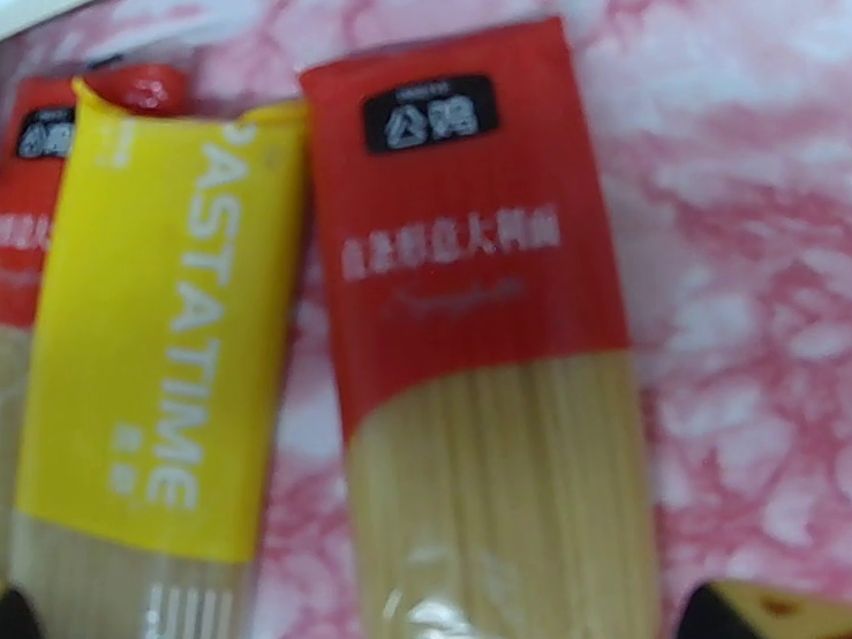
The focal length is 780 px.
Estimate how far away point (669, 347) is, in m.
0.21
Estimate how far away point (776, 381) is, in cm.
19.7
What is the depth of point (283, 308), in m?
0.24
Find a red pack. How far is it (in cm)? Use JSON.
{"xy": [498, 479], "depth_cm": 19.4}
